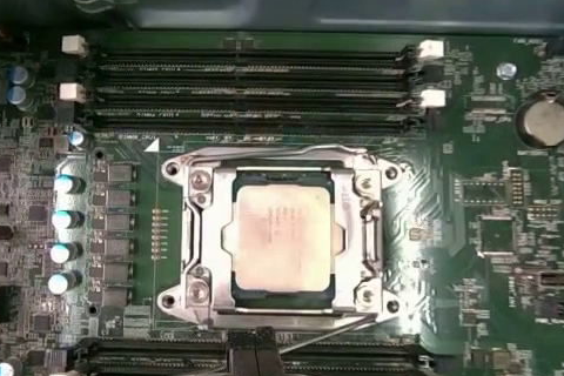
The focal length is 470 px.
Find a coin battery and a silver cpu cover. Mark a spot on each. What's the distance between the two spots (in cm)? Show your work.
Coin battery: pixel (544, 121), depth ≈ 19.7 cm
Silver cpu cover: pixel (205, 236), depth ≈ 19.3 cm
Gap in the image plane ≈ 15.2 cm
Depth gap = 19.7 - 19.3 = 0.4 cm
Straight-line distance = √(gap in the image plane² + depth gap²) = √(15.2² + 0.4²) = 15.2 cm
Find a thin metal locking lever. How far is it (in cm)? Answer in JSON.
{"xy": [333, 329], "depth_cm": 19.2}
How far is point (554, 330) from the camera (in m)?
0.194
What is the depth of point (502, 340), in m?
0.193
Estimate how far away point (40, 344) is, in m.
0.195
